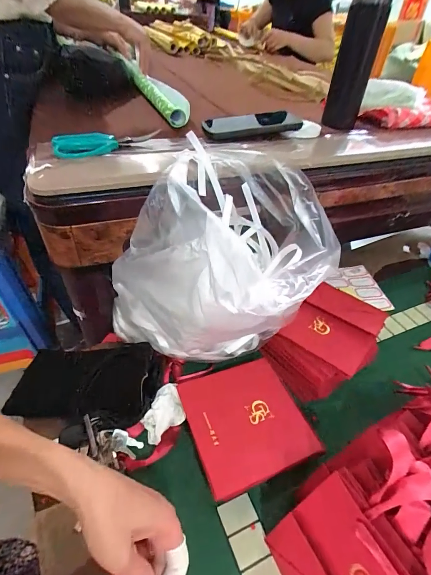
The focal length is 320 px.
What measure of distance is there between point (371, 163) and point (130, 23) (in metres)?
0.67

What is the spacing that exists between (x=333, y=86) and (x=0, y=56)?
690 mm

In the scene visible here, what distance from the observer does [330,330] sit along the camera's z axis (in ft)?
1.53

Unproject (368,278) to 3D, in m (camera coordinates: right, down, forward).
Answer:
(0.320, -0.020, 0.664)

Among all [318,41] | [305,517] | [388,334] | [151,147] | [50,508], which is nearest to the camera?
[305,517]

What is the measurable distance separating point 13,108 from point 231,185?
66.2 centimetres

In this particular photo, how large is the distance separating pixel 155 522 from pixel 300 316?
0.31m

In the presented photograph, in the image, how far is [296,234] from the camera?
429 millimetres

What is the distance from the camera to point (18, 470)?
0.28m

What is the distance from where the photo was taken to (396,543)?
0.831 feet

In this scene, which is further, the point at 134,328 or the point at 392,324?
the point at 392,324

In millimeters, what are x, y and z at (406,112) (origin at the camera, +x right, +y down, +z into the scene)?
(345, -316, 573)

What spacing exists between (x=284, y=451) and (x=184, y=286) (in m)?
0.23

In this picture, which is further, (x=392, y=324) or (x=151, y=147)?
(x=392, y=324)

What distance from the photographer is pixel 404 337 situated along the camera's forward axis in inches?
22.11

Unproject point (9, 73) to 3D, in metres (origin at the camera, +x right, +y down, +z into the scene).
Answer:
(-0.460, -0.478, 0.710)

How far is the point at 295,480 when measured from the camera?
384mm

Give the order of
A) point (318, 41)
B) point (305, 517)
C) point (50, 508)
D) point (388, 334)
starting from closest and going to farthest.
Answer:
point (305, 517)
point (50, 508)
point (388, 334)
point (318, 41)

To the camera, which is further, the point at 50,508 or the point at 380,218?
the point at 380,218

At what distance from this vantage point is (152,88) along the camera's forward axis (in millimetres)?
635

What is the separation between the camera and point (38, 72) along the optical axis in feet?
2.38

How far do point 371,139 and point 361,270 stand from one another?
25.7cm

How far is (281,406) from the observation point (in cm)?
41.4
